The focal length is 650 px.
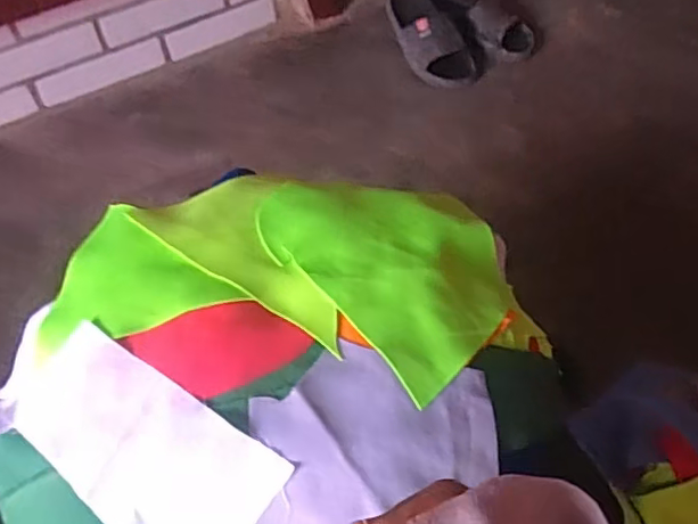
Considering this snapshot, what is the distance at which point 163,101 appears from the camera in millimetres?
1226

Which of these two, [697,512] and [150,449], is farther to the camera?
[697,512]

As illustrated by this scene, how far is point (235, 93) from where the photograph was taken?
126.3cm

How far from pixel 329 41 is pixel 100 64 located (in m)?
0.437

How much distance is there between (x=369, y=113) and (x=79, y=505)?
3.198 ft

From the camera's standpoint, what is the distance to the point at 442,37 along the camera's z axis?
4.160 feet

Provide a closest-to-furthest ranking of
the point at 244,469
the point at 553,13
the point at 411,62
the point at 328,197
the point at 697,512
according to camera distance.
the point at 244,469 → the point at 328,197 → the point at 697,512 → the point at 411,62 → the point at 553,13

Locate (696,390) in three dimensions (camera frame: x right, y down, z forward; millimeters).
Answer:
(496, 182, 898)

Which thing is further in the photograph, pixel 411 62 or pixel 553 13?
pixel 553 13

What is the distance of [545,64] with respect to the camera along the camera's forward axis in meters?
1.278

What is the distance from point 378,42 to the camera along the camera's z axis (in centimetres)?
132.2

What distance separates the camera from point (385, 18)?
1.341 metres

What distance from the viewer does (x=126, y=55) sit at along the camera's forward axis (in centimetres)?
120.1

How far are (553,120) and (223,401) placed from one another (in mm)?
936

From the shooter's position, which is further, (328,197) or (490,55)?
(490,55)

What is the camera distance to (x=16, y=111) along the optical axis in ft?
3.737

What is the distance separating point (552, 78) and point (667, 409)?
25.98 inches

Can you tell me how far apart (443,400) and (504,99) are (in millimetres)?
920

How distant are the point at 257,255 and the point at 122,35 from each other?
2.964ft

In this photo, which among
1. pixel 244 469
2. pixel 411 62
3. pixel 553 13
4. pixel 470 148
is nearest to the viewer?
pixel 244 469

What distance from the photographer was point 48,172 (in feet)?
3.899

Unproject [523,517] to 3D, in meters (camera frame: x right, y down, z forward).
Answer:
(0.075, 0.111, 0.275)

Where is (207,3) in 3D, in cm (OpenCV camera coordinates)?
(-25.7, -47.2, 123.9)
